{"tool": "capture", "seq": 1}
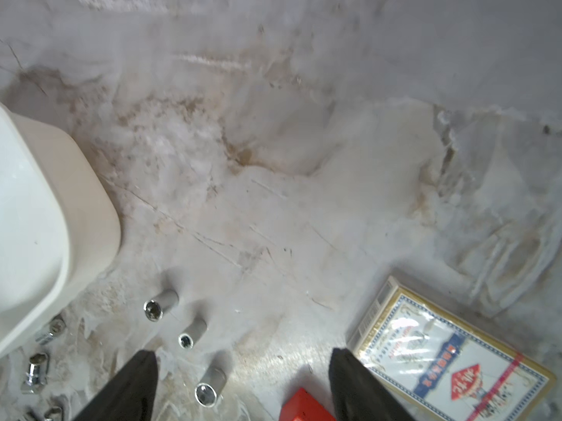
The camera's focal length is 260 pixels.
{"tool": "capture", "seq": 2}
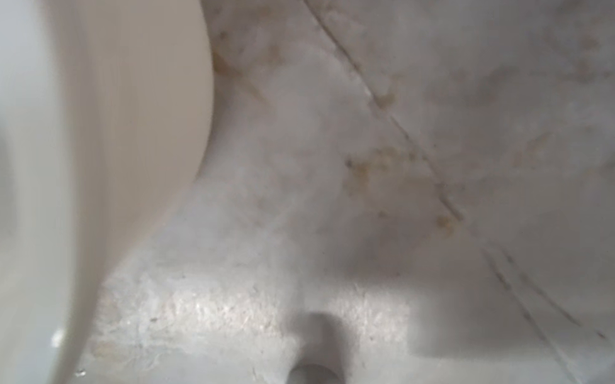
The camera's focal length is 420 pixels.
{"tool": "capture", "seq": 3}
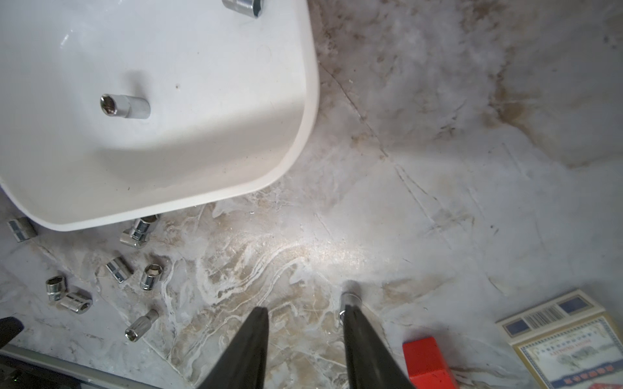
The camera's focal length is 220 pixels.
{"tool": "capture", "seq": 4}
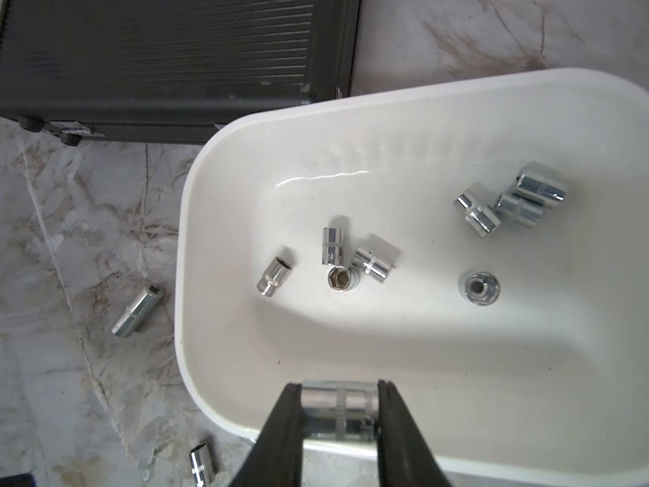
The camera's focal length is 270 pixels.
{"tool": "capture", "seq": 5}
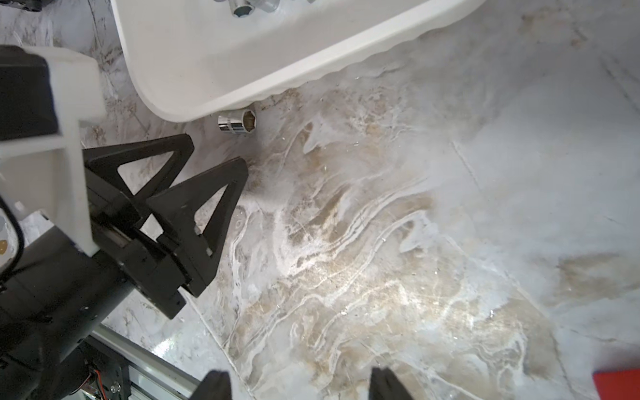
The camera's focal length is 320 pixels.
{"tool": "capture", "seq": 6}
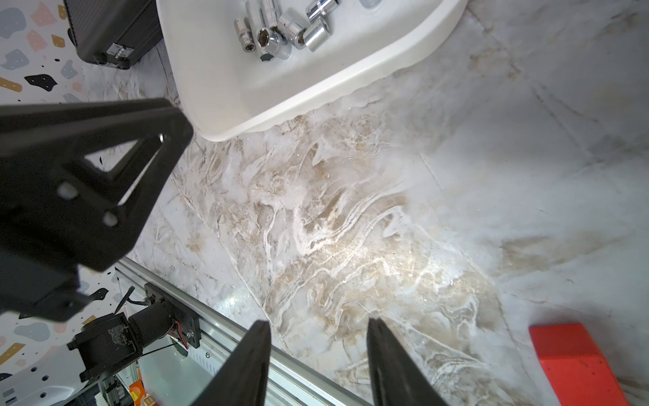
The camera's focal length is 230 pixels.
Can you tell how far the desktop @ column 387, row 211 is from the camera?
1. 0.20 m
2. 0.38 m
1. 0.20 m
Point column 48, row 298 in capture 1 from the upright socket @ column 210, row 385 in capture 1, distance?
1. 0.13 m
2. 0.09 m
1. 0.13 m
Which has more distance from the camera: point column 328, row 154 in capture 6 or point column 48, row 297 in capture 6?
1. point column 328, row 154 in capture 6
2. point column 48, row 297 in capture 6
1. point column 328, row 154 in capture 6
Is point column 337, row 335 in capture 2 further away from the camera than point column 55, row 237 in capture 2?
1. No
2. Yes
2. Yes
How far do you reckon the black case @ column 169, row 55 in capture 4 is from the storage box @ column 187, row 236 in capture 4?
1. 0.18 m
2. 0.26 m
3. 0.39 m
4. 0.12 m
4. 0.12 m
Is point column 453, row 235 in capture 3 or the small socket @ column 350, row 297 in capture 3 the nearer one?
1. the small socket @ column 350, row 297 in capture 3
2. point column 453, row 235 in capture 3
2. point column 453, row 235 in capture 3
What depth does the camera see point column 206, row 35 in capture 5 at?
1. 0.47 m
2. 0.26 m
2. 0.26 m
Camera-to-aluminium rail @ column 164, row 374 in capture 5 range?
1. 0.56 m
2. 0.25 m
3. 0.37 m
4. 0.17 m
3. 0.37 m
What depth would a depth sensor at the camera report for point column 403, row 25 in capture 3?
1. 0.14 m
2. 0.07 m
1. 0.14 m
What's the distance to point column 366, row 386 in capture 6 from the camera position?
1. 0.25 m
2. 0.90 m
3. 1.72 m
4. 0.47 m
1. 0.25 m
